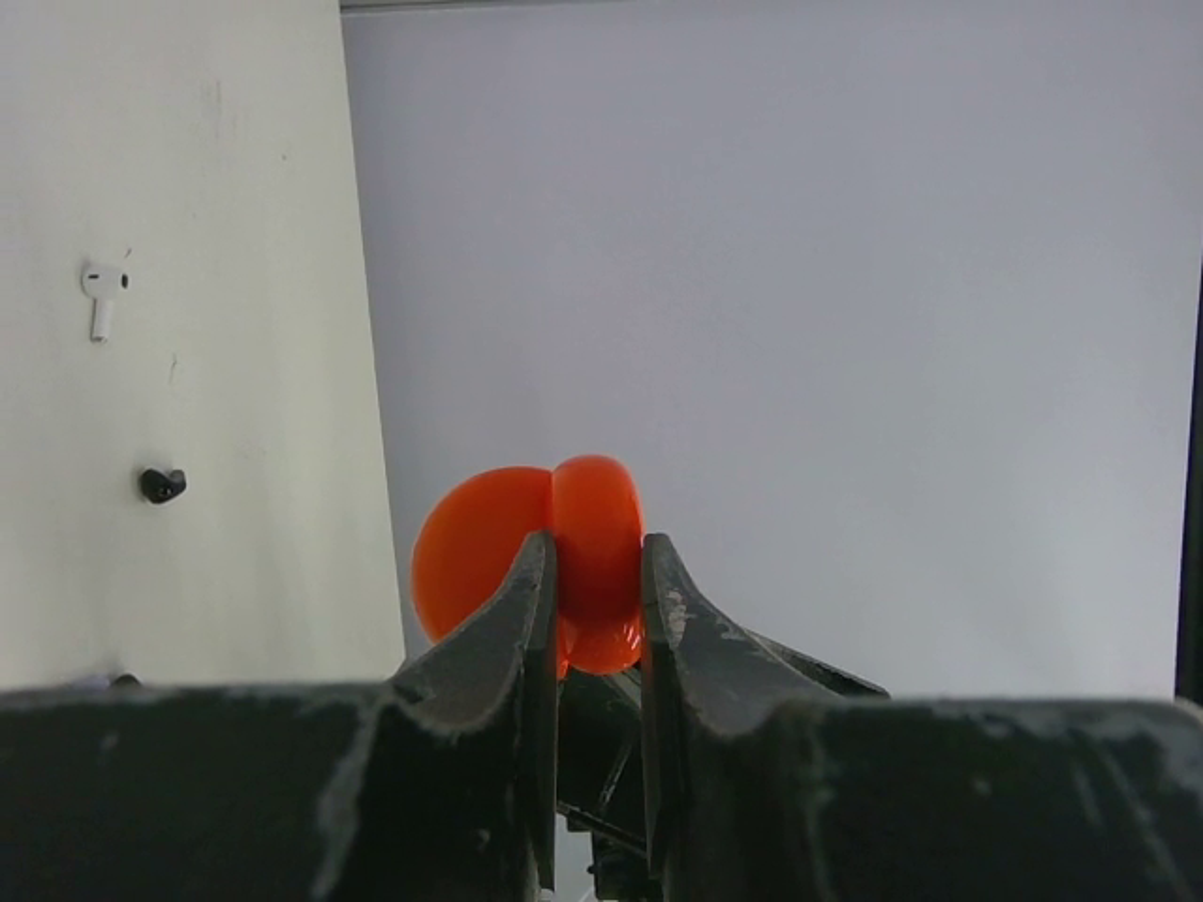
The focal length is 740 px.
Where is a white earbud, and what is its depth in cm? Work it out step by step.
Pixel: (102, 282)
Opposite edges: (105, 265), (105, 341)
Apparent size = 341 − 265 = 76 px
True size ≈ 3.2 cm
Depth = focal length × true size / apparent size = 740 × 3.2 / 76 = 31.2 cm
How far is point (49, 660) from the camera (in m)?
0.267
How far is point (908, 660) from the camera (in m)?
0.888
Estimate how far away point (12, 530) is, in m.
0.254
